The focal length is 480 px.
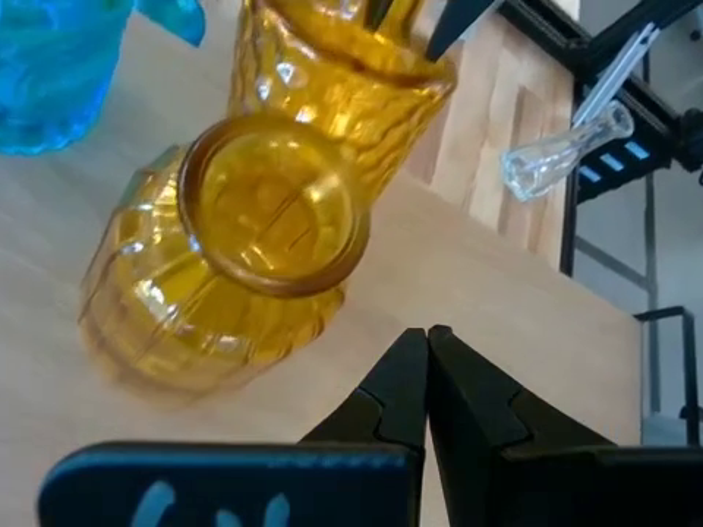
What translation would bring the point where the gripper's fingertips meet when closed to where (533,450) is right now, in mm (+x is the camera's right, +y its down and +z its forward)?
(3, 2, -54)

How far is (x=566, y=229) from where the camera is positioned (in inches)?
21.23

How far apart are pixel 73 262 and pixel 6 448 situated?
0.200ft

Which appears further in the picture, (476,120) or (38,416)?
(476,120)

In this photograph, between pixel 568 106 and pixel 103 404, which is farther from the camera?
pixel 568 106

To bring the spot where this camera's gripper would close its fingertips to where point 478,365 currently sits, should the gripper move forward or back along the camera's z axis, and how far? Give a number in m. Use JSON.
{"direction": "back", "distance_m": 0.027}

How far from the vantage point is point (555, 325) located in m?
0.277

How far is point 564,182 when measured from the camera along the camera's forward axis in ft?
1.844

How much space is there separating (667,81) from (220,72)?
3448mm

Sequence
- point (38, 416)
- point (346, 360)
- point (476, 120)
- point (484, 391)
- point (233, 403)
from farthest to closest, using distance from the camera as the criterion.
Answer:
point (476, 120)
point (346, 360)
point (233, 403)
point (38, 416)
point (484, 391)

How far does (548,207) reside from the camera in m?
0.536

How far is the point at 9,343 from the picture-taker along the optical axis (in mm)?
157

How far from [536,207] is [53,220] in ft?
1.561

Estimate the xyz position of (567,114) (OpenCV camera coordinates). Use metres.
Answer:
(0.287, -0.197, 0.609)

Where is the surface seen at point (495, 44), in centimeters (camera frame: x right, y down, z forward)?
(18.0, -27.2, 57.7)

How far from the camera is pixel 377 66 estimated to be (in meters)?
0.135

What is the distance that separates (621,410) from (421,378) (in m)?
0.270

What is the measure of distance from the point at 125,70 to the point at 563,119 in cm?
55.8

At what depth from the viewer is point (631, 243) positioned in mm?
2121

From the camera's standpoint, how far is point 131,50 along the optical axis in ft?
0.666

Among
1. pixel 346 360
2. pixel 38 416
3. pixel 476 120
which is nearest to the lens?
pixel 38 416

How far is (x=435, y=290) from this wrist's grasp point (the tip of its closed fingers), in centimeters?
13.7

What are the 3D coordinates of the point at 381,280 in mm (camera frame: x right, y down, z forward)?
(15, 8, 229)

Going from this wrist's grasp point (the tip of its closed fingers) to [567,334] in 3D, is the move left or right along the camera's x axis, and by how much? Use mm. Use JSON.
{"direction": "right", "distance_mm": 114}

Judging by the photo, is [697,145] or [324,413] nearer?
[324,413]

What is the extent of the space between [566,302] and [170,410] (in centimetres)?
23.1

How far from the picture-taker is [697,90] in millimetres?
2969
